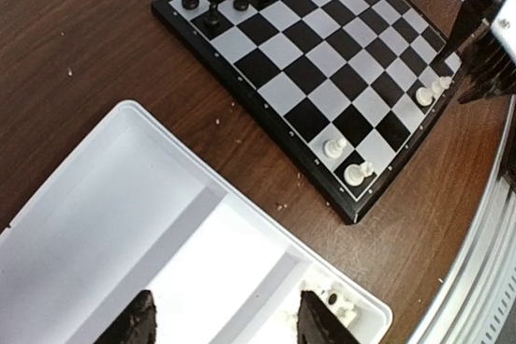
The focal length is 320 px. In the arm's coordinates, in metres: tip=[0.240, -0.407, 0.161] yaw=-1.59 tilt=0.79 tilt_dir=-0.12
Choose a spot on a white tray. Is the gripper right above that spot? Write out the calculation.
White tray: pixel (132, 216)
Where the gripper would land: (209, 278)
Offset right in the picture ≈ -0.062 m
Offset up in the picture ≈ 0.047 m
Picture right, in the arm's axes = (cos(yaw), sin(yaw)) = (cos(-1.59), sin(-1.59)) = (-0.019, -1.000)
Picture up, in the arm's axes = (-sin(yaw), cos(yaw)) = (1.000, -0.019)
Move = offset right × picture right + offset up × picture up = -0.062 × (-0.019, -1.000) + 0.047 × (1.000, -0.019) = (0.048, 0.061) m
Goal = tip + move = (0.240, -0.407) + (0.048, 0.061) = (0.288, -0.346) m
Distance to move = √(0.048² + 0.061²) = 0.078 m
Lined up (within 0.02 m)? 0.078 ≥ 0.02, so no
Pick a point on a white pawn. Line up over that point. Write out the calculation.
White pawn: pixel (333, 147)
Where the gripper would land: (209, 278)
Offset right in the picture ≈ 0.100 m
Offset up in the picture ≈ 0.103 m
Picture right, in the arm's axes = (cos(yaw), sin(yaw)) = (cos(-1.59), sin(-1.59)) = (-0.019, -1.000)
Picture up, in the arm's axes = (-sin(yaw), cos(yaw)) = (1.000, -0.019)
Move = offset right × picture right + offset up × picture up = 0.100 × (-0.019, -1.000) + 0.103 × (1.000, -0.019) = (0.101, -0.102) m
Goal = tip + move = (0.240, -0.407) + (0.101, -0.102) = (0.341, -0.509) m
Distance to move = √(0.101² + (-0.102)²) = 0.144 m
Already lined up (within 0.02 m)? 0.144 ≥ 0.02, so no
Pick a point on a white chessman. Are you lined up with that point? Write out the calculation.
White chessman: pixel (354, 175)
Where the gripper would land: (209, 278)
Offset right in the picture ≈ 0.116 m
Offset up in the picture ≈ 0.078 m
Picture right, in the arm's axes = (cos(yaw), sin(yaw)) = (cos(-1.59), sin(-1.59)) = (-0.019, -1.000)
Picture up, in the arm's axes = (-sin(yaw), cos(yaw)) = (1.000, -0.019)
Move = offset right × picture right + offset up × picture up = 0.116 × (-0.019, -1.000) + 0.078 × (1.000, -0.019) = (0.076, -0.117) m
Goal = tip + move = (0.240, -0.407) + (0.076, -0.117) = (0.316, -0.524) m
Distance to move = √(0.076² + (-0.117)²) = 0.140 m
Lined up (within 0.02 m)? 0.140 ≥ 0.02, so no
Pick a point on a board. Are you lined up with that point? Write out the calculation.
Board: pixel (325, 61)
Where the gripper would land: (209, 278)
Offset right in the picture ≈ 0.105 m
Offset up in the picture ≈ 0.191 m
Picture right, in the arm's axes = (cos(yaw), sin(yaw)) = (cos(-1.59), sin(-1.59)) = (-0.019, -1.000)
Picture up, in the arm's axes = (-sin(yaw), cos(yaw)) = (1.000, -0.019)
Move = offset right × picture right + offset up × picture up = 0.105 × (-0.019, -1.000) + 0.191 × (1.000, -0.019) = (0.189, -0.109) m
Goal = tip + move = (0.240, -0.407) + (0.189, -0.109) = (0.429, -0.516) m
Distance to move = √(0.189² + (-0.109)²) = 0.218 m
Lined up (within 0.02 m)? 0.218 ≥ 0.02, so no
